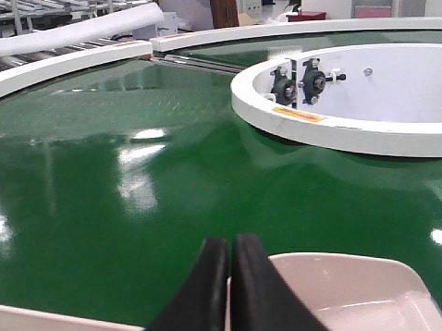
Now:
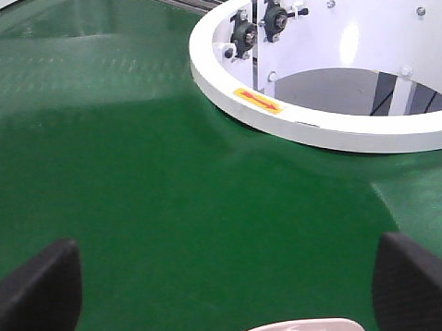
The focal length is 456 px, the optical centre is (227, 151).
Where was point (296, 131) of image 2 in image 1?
[336, 138]
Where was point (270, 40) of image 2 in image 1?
[309, 102]
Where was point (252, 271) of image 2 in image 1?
[291, 242]
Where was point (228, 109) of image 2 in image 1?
[267, 126]
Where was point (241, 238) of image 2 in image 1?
[279, 217]
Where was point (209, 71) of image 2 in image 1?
[249, 98]
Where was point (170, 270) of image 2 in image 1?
[202, 240]
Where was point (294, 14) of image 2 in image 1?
[332, 78]
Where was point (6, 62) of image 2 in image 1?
[62, 105]
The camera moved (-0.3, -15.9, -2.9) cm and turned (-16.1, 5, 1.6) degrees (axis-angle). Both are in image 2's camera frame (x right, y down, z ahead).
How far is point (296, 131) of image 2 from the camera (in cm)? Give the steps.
Same point in image 1: (336, 138)
Lens distortion: small
With the camera's turn undone = (336, 138) rotated by (16.1, -5, -1.6) degrees = (297, 4)
Disparity in y = 4 - 131 = -127 px
Pixels from centre = 4 - 151 = -147 px
Depth = (focal length * move down - pixels from centre * move ahead) / disparity = (456 * (-15.9) - (-147) * (-2.9)) / (-127) = (-7250.4 - 426.3) / (-127) = -7676.7 / (-127) = 60.4 cm
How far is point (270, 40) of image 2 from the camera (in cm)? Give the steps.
Same point in image 1: (309, 102)
Lens distortion: small
With the camera's turn undone = (309, 102) rotated by (16.1, -5, -1.6) degrees = (269, -36)
Disparity in y = -36 - 40 = -76 px
Pixels from centre = -36 - 151 = -187 px
Depth = (focal length * move down - pixels from centre * move ahead) / disparity = (456 * (-15.9) - (-187) * (-2.9)) / (-76) = (-7250.4 - 542.3) / (-76) = -7792.7 / (-76) = 102.5 cm
